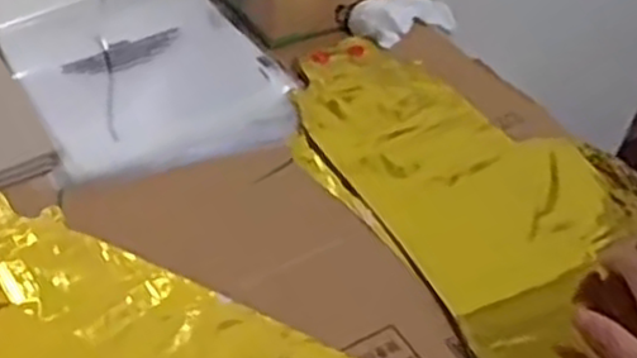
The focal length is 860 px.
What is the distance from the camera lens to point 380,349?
592 mm

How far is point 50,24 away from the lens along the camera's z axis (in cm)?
78.5

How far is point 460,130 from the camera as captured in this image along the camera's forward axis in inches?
28.22

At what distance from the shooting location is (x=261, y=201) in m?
0.683

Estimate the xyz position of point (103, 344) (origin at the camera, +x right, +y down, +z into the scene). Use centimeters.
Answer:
(-14.3, 11.1, 55.6)

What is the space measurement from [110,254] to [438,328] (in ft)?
0.770

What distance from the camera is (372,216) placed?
670mm

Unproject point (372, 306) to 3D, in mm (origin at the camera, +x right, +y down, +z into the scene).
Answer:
(36, 91, 629)

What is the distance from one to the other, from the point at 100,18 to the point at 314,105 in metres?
0.240

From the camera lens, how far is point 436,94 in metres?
0.767

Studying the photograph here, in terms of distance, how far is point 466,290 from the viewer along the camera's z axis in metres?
0.665

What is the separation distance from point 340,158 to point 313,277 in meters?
0.107

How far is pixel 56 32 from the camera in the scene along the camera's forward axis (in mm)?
789

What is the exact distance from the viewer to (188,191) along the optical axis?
68.8 centimetres

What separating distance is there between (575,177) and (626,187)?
0.041m

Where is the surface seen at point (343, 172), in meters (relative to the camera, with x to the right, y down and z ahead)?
(0.018, -0.005, 0.699)

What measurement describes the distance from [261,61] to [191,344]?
1.008 ft
